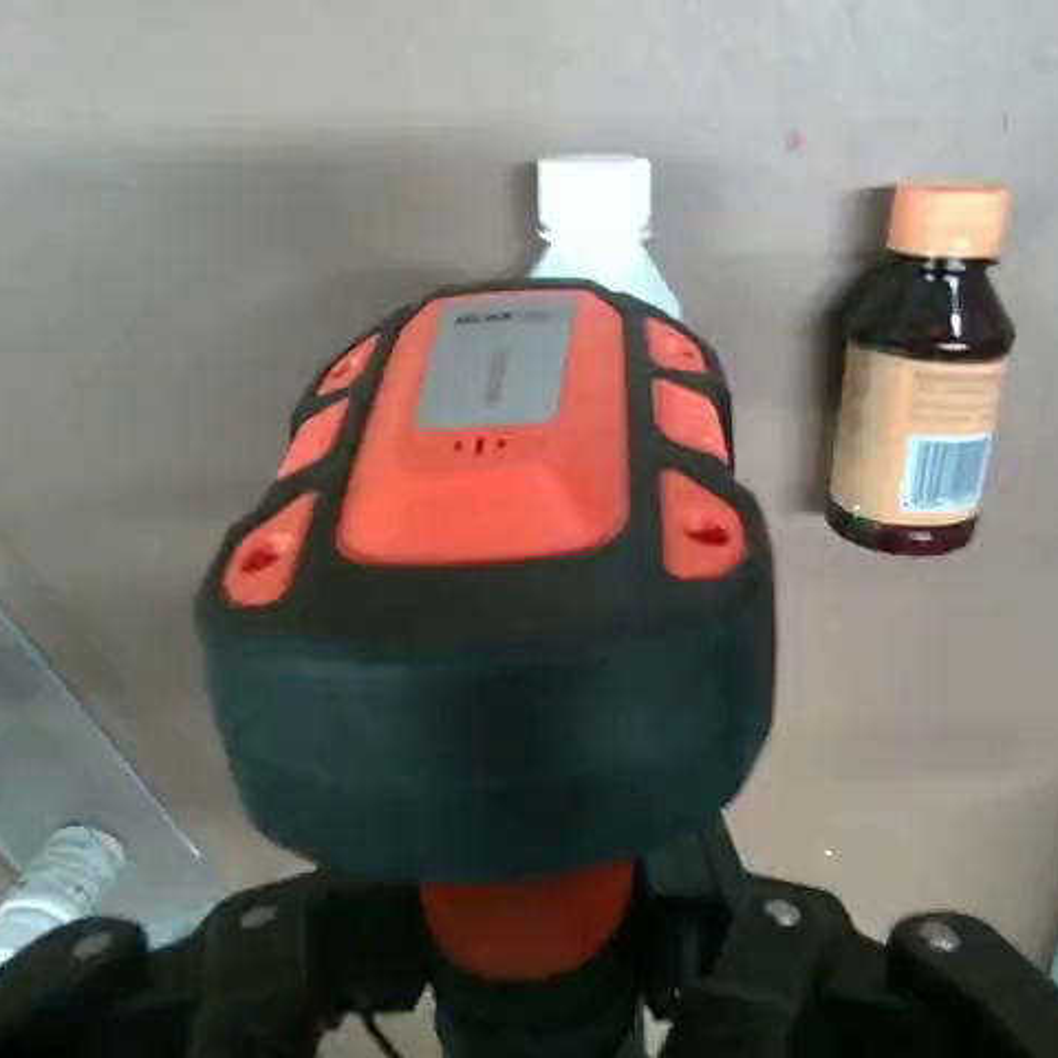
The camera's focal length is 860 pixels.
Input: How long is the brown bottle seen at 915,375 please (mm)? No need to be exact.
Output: ~97 millimetres.
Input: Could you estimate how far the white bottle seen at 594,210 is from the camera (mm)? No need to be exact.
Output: ~209 millimetres.
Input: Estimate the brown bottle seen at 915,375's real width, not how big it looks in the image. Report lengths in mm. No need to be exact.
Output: ~41 millimetres.
